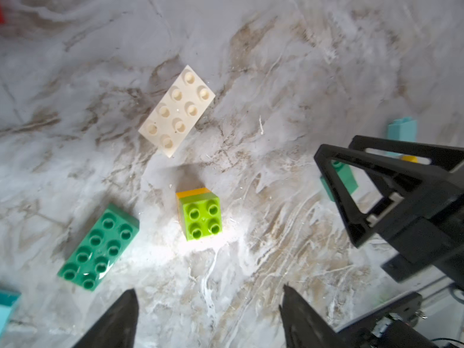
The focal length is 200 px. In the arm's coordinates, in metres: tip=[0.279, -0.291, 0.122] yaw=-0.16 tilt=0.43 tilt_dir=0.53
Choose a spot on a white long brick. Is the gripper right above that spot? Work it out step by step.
White long brick: pixel (177, 110)
Spot straight below the gripper: (172, 217)
Gap right in the image: about 0.004 m
Gap up in the image: about 0.092 m
Image right, in the arm's axes = (cos(yaw), sin(yaw)) = (cos(-0.16), sin(-0.16)) = (0.987, -0.159)
Image up, in the arm's axes = (-sin(yaw), cos(yaw)) = (0.159, 0.987)
Move = gap right * image right + gap up * image up = 0.004 * (0.987, -0.159) + 0.092 * (0.159, 0.987) = (0.019, 0.090) m
New position = tip + move = (0.279, -0.291) + (0.019, 0.090) = (0.298, -0.201) m
Length of the move = sqrt(0.019^2 + 0.090^2) = 0.092 m
Lined up (within 0.02 m)? 0.092 >= 0.02, so no
